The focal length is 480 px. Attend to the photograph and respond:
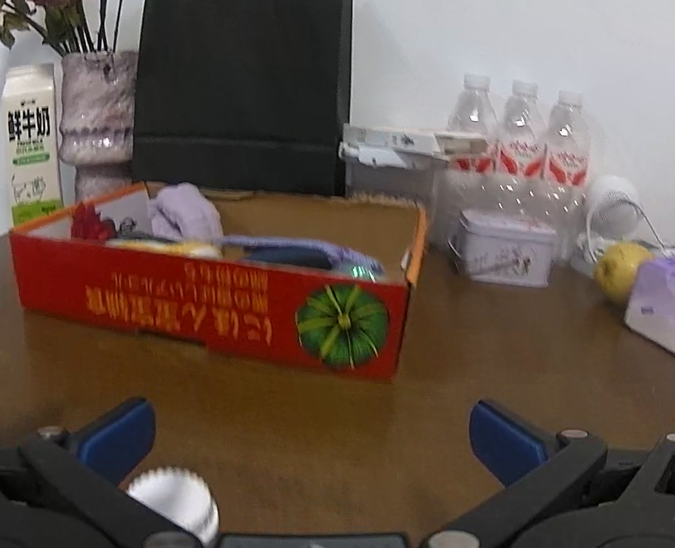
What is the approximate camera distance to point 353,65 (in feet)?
1.896

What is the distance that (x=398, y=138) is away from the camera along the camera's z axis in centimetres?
48.4

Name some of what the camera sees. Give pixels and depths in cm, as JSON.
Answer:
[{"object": "yellow fruit", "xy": [619, 269], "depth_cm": 43.4}, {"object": "tin", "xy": [505, 246], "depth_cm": 48.8}, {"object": "small white ridged cap", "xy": [177, 502], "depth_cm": 17.5}, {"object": "red cardboard box", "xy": [209, 304], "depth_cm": 31.1}]

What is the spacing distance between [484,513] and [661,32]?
27.59 inches

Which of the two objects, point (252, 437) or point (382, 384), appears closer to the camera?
point (252, 437)

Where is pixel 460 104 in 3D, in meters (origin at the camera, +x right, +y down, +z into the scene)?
(0.156, -0.212, 0.567)

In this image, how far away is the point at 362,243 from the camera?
50.8 cm

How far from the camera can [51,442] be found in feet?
0.250

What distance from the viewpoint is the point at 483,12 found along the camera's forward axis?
528mm

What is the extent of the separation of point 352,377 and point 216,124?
0.347 m

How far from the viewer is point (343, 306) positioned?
0.291 meters

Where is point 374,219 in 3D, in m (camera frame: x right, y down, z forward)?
(0.039, -0.056, 0.497)

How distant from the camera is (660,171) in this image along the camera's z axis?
0.550 meters

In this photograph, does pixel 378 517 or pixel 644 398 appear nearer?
pixel 378 517

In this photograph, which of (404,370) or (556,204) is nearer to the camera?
(404,370)

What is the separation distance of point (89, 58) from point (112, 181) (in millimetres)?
163

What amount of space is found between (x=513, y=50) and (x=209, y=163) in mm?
403

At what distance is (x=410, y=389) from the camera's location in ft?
0.988
